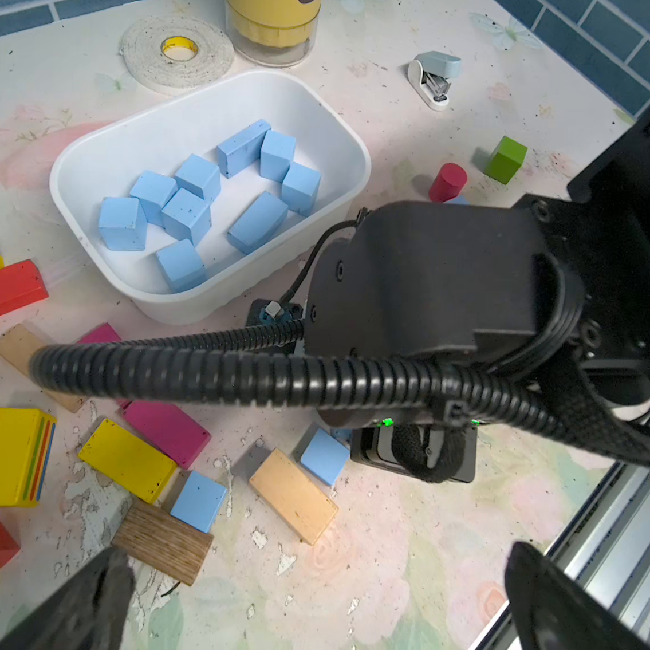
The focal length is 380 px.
**Question:** Which image half, right or left, should the arm drop a lid in so it shares a side with the magenta block at pixel (166, 433)?
**Answer:** Left

**Question:** Reading the image line by line, starting at the top like a page of text, which of the striped brown block at pixel (161, 542) or the magenta block at pixel (166, 433) comes later?
**Answer:** The striped brown block

**Question:** If the magenta block at pixel (166, 433) were knocked straight sideways toward the closer of the photo's left and right edges, which edge would it head for, left or right?
**Answer:** Left

**Question:** Which answer, right or left, is the true side of the gripper where the striped brown block at pixel (161, 542) sits in the camera view?
**Answer:** Left

**Question:** If the striped brown block at pixel (161, 542) were shoved to the right across the picture, would it head toward the middle or the edge?
**Answer:** The middle

